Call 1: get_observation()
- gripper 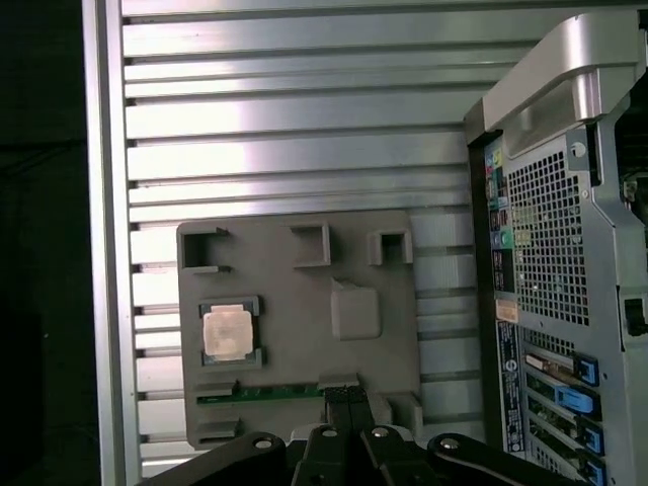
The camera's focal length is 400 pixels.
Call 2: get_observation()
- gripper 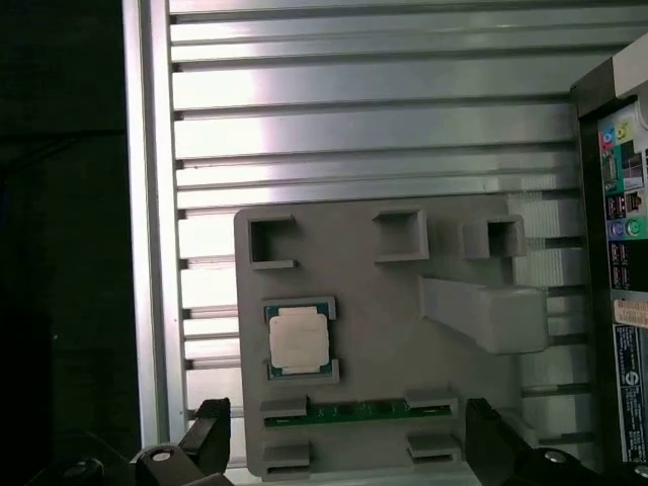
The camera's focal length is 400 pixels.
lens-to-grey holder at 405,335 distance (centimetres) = 31
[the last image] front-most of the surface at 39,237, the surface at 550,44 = surface at 550,44
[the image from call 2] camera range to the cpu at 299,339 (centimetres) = 30
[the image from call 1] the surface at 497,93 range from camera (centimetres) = 31
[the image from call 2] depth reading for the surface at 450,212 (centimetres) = 32
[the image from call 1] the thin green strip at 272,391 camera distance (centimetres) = 36
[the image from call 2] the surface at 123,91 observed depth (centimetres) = 116
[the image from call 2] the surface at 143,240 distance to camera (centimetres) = 32
